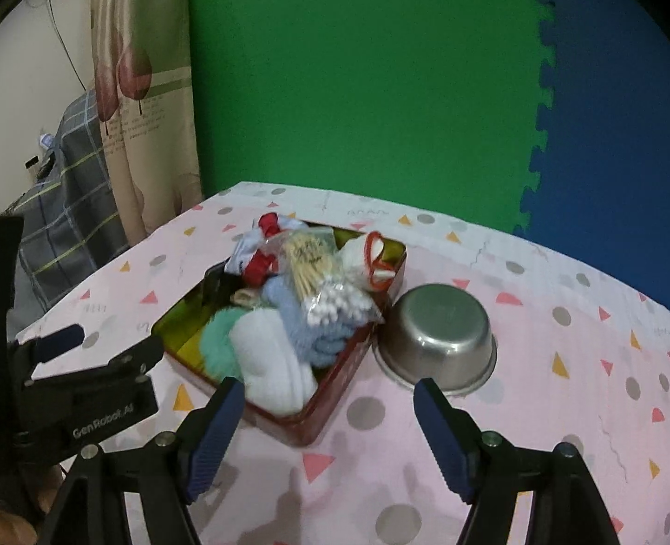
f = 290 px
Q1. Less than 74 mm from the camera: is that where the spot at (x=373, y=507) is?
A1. No

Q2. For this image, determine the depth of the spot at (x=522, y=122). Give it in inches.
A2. The spot at (x=522, y=122) sits about 13.0 in away.

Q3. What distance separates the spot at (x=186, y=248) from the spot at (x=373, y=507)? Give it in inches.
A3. I'd say 17.4 in.

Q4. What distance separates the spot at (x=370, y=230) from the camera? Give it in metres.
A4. Approximately 0.439 m.

